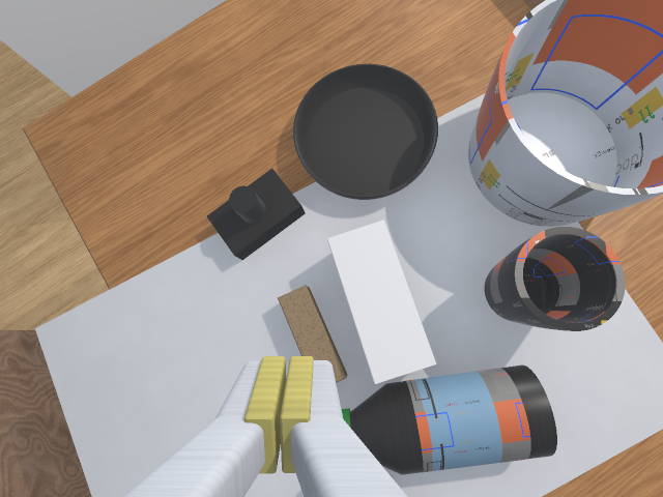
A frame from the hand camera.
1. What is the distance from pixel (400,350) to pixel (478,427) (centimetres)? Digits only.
6.0
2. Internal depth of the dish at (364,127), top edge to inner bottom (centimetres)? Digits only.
2.0
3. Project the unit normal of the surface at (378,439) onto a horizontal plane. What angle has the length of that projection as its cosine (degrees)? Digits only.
61
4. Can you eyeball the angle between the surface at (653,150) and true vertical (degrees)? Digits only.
5
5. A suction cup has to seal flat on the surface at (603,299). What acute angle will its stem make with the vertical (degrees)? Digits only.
88
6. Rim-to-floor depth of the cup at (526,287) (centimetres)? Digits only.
7.1
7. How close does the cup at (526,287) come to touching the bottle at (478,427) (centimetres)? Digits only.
2.6
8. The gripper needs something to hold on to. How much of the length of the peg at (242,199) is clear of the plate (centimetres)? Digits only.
2.8
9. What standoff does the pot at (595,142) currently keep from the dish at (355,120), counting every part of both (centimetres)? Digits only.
2.6
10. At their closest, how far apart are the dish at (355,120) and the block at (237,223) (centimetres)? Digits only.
1.9
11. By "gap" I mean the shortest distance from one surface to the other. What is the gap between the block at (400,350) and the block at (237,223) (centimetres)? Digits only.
3.9
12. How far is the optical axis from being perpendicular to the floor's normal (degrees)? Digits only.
78
